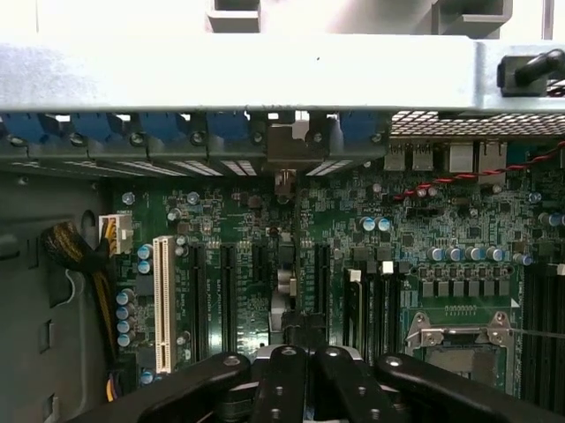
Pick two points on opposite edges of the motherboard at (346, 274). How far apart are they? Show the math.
True size: about 27.6 cm
Edge pixels: (116, 270), (525, 278)
Size in the image = sqrt((525 - 116)^2 + (278 - 270)^2) = 409 px
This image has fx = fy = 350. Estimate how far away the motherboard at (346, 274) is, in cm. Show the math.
Depth = focal length * true size / size in the image = 350 * 27.6 / 409 = 23.6 cm
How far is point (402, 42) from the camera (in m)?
0.078
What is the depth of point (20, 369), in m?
0.152
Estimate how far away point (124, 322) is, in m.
0.221
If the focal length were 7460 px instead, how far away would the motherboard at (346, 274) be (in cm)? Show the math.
Depth = focal length * true size / size in the image = 7460 * 27.6 / 409 = 503.4 cm
